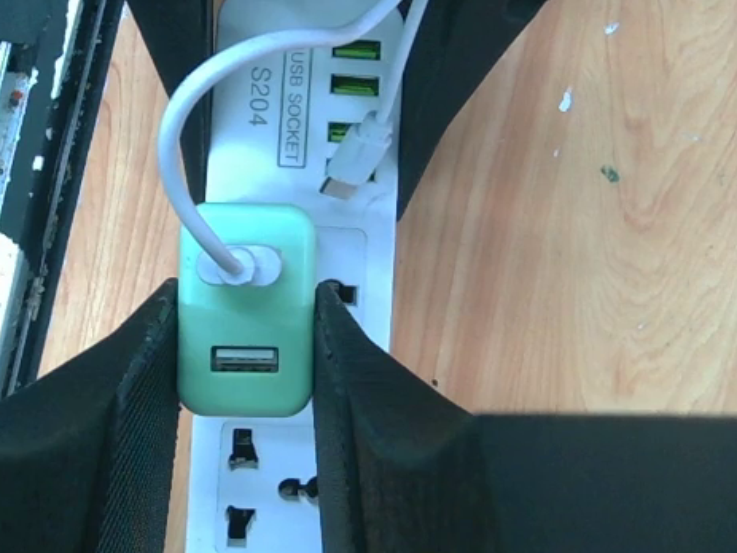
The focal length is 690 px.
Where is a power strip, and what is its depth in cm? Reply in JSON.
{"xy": [284, 105], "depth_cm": 17.3}
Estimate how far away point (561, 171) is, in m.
0.203
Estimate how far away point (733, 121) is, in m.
0.203
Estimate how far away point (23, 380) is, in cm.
21.2
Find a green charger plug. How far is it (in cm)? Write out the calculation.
Location: (245, 324)
Edges: (247, 204), (247, 416)
Apparent span = 416 − 204 = 212 px
True span ≈ 3.9 cm
Depth = focal length × true span ÷ apparent span = 690 × 3.9 ÷ 212 = 12.7 cm
